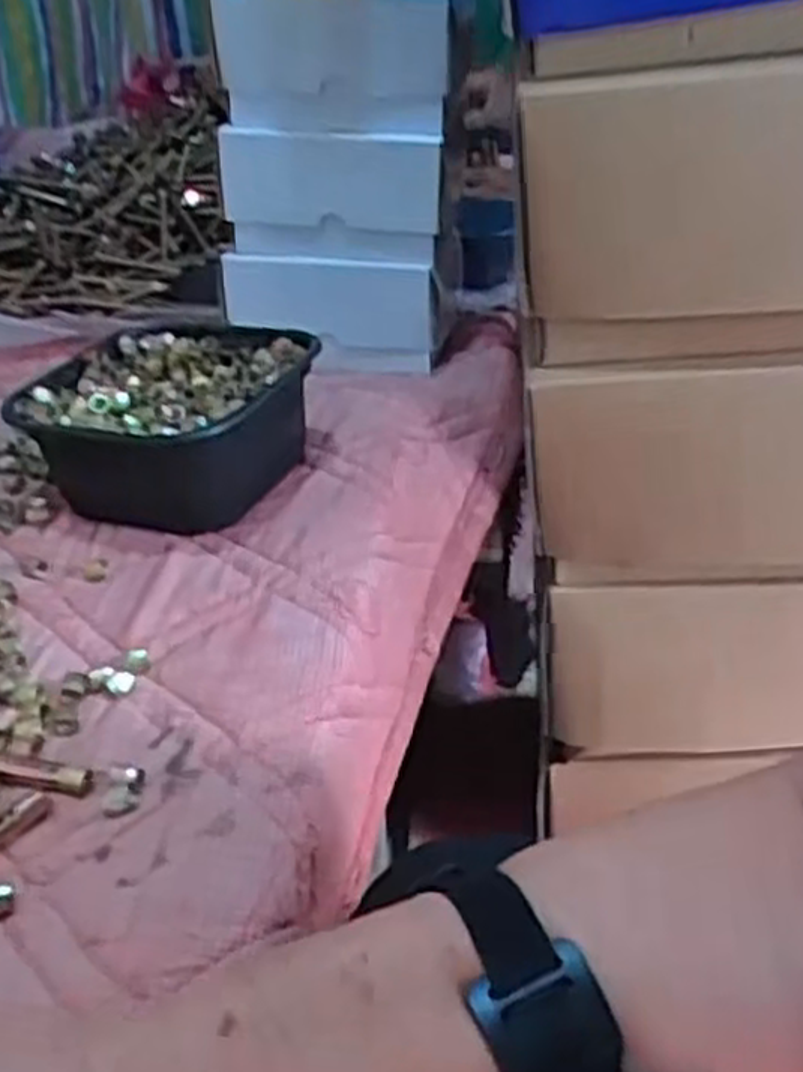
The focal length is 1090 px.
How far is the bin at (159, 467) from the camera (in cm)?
73.0
